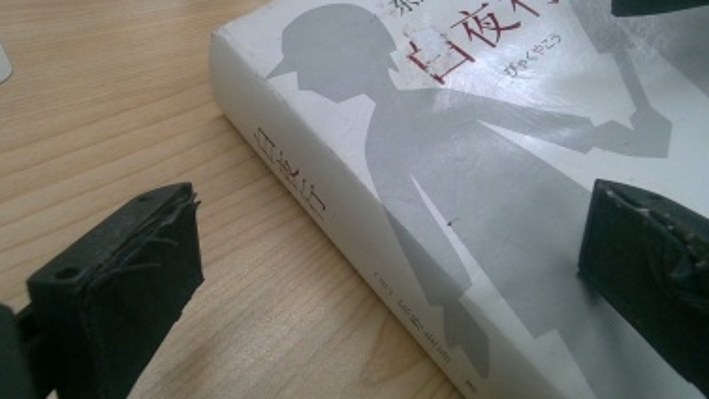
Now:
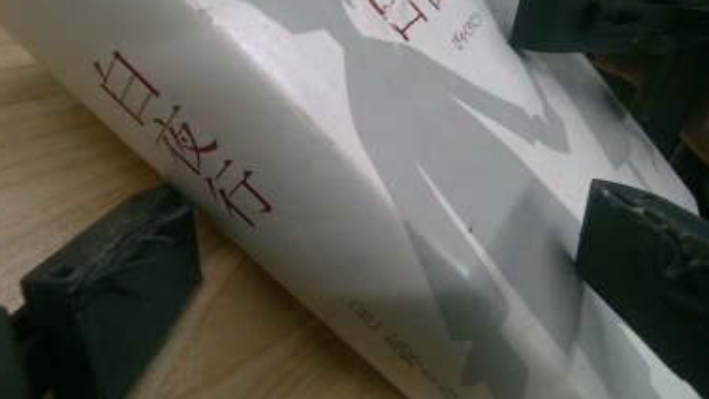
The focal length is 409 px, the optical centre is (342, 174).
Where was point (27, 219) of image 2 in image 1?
[265, 260]
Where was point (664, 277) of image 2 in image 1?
on the gripper
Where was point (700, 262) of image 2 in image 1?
on the gripper
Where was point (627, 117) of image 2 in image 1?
out of view
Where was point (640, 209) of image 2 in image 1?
on the gripper
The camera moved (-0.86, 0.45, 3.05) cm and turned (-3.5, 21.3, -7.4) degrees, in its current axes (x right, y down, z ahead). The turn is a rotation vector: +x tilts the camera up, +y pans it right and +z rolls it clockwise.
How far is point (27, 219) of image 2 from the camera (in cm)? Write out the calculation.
Same point in image 1: (265, 260)
Lens distortion: small
Corrected for the turn = (265, 260) rotated by (3.5, -21.3, 7.4) degrees = (78, 223)
Disparity in x = 78 - 27 = 51 px
Pixels from centre = 78 - 342 = -264 px
Depth = (focal length × move right - pixels from centre × move ahead) / disparity = (409 × (-0.86) - (-264) × 3.05) / 51 = (-351.74 - (-805.2)) / 51 = 453.46 / 51 = 8.9 cm
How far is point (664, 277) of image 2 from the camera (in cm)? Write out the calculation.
Same point in image 1: it moves with the camera, so can't triangulate
Depth by eye ≈ 6.8 cm
